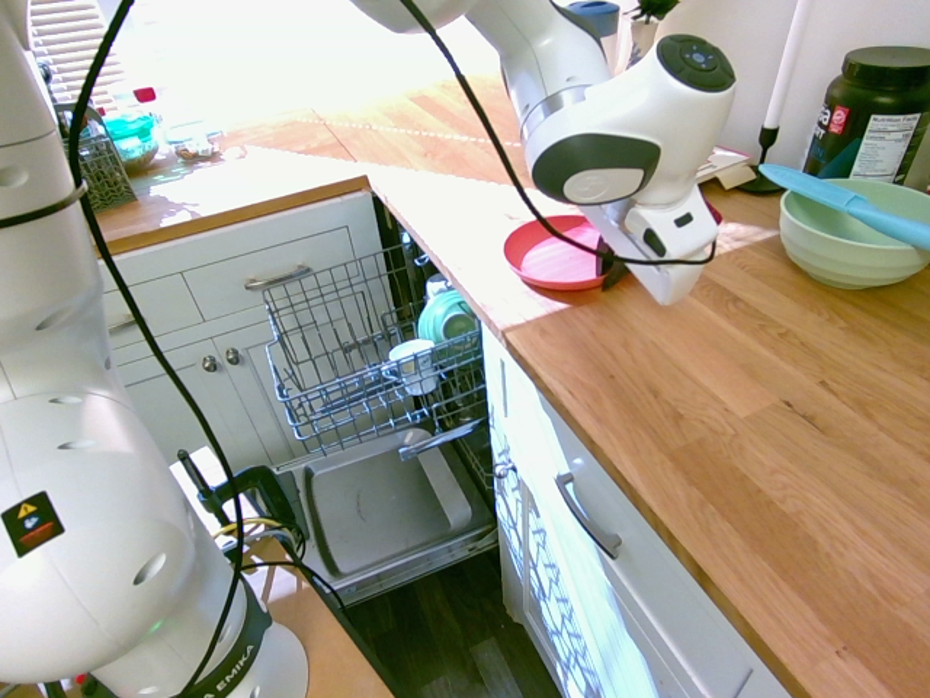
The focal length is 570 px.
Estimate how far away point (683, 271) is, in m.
0.586
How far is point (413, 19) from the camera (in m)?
0.345
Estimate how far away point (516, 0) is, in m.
0.465
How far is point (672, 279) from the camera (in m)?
0.590
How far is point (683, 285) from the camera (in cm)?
60.4
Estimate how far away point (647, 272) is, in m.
0.636
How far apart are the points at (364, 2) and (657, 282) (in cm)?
41.8
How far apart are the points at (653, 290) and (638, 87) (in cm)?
24.4
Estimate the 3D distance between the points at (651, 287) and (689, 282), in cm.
4.6
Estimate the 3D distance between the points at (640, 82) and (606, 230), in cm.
22.8
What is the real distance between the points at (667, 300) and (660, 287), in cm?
1.7
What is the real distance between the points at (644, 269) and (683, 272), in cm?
5.8
